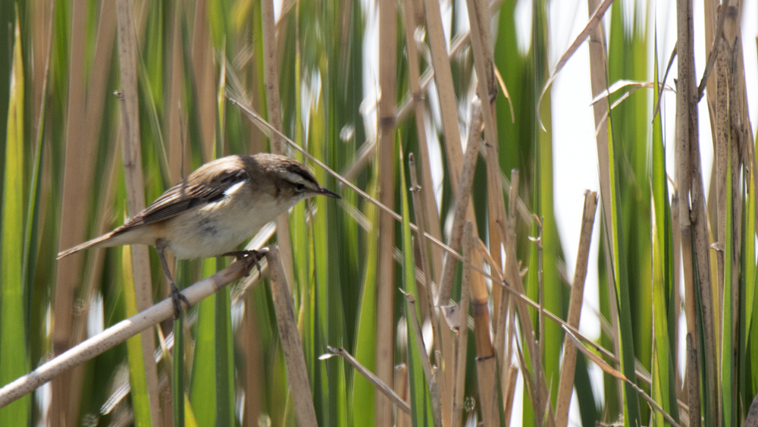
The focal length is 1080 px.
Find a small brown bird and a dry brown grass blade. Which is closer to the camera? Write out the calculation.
Small brown bird: pixel (214, 211), depth ≈ 50.8 cm
Dry brown grass blade: pixel (412, 225), depth ≈ 44.7 cm
Compare the depths: 44.7 < 50.8
Closer: dry brown grass blade
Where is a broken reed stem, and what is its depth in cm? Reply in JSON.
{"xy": [504, 294], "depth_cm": 43.3}
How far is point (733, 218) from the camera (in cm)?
39.9
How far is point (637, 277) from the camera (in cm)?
49.9
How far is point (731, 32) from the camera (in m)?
0.405
